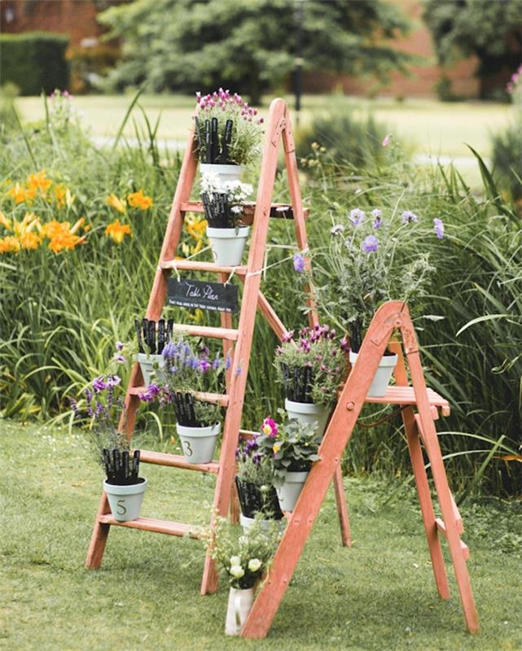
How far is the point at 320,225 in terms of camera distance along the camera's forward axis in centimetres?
1010

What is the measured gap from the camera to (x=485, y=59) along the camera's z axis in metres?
79.6

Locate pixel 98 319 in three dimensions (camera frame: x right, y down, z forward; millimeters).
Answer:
(-840, -32, 10096)

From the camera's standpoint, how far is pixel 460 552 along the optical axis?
6.02 m

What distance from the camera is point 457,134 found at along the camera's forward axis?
5138 cm

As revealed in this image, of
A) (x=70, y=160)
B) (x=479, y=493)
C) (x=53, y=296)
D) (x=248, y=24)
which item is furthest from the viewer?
(x=248, y=24)

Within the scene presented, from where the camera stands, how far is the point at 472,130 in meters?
54.7

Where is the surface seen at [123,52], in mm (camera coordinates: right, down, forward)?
(-5132, -10189, 72641)

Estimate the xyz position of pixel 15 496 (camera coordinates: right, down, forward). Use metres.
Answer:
(-1.03, 0.72, 8.22)

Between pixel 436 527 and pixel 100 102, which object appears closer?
pixel 436 527

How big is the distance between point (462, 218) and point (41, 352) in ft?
9.02

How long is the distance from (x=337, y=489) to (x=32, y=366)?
11.6ft

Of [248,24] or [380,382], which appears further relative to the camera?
[248,24]

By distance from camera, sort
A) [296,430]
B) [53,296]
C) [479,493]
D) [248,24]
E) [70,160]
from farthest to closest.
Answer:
1. [248,24]
2. [70,160]
3. [53,296]
4. [479,493]
5. [296,430]

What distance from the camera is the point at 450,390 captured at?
8.60m

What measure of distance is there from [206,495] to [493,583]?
1961mm

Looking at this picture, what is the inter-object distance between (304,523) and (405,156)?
16.5ft

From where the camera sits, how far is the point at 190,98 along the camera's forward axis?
71.5 meters

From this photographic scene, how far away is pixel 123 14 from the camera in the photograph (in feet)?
228

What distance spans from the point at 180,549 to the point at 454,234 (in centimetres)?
220

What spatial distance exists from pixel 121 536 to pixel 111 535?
0.05 meters

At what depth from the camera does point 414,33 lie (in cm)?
7918

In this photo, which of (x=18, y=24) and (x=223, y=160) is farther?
(x=18, y=24)
